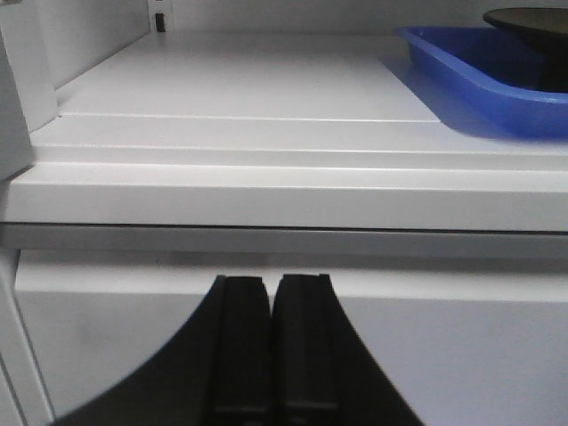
The front-to-back separation from the spot at pixel x=519, y=177 back to the spot at pixel x=398, y=93 is 11.0 cm.
The depth of the spot at pixel x=495, y=270 is 25.2 cm.
The spot at pixel x=320, y=109 is more remote from the camera than the spot at pixel x=211, y=399 by 23.4 cm.
